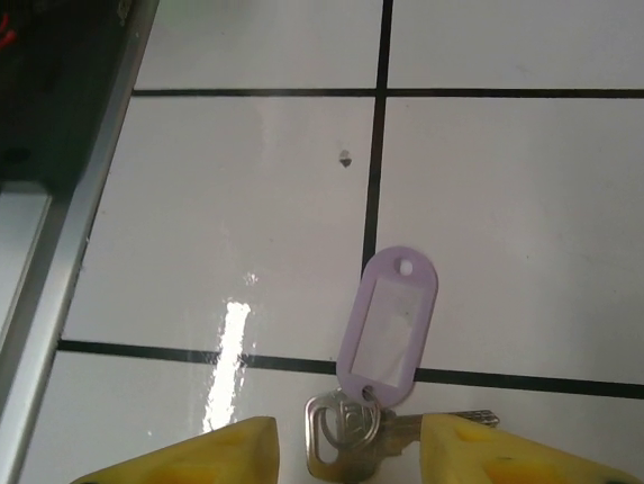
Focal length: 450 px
If the aluminium rail at 26,293 is tapped gently on its right side as the camera sees it, so it shifts a bit, are the lilac tag at 388,328 and the aluminium rail at 26,293 closer together or further apart afterwards?
A) closer together B) further apart
B) further apart
In a mirror-image copy of this photo, is the aluminium rail at 26,293 to the left or right of the lilac tag at 388,328?
A) right B) left
A) right
